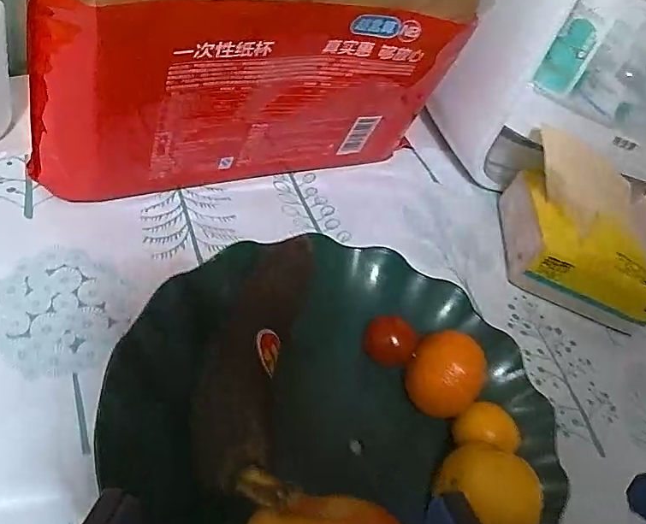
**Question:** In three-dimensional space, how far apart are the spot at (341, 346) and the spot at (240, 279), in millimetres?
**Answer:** 66 millimetres.

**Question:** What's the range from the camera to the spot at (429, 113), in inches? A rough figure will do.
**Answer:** 19 inches.

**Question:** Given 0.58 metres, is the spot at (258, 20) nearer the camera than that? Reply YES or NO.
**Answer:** YES.

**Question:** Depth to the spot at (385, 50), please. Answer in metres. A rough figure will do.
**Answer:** 0.31 metres.

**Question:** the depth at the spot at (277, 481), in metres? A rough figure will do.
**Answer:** 0.18 metres.

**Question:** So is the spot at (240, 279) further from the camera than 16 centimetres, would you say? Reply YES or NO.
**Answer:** YES.

